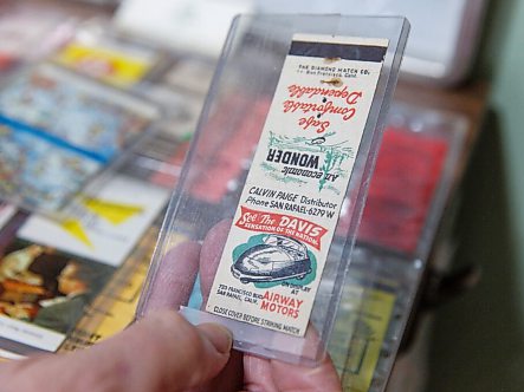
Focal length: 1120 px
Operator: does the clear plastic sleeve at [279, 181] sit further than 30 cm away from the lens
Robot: Yes.
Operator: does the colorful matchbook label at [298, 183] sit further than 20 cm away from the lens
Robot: Yes.
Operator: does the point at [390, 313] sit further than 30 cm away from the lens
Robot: Yes.
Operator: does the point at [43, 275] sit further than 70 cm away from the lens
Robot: No.
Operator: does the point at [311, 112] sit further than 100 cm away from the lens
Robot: No.
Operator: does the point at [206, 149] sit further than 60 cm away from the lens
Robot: No.
